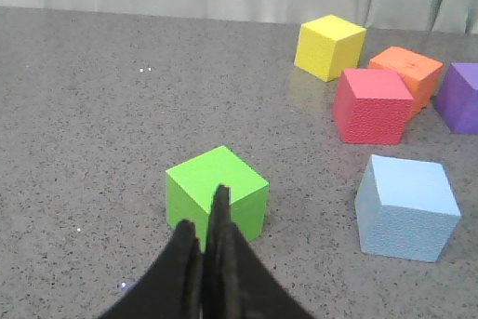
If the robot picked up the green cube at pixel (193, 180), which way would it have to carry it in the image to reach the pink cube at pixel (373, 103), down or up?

Up.

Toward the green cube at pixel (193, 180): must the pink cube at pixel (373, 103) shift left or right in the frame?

Left.

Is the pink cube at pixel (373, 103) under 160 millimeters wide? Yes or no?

Yes.

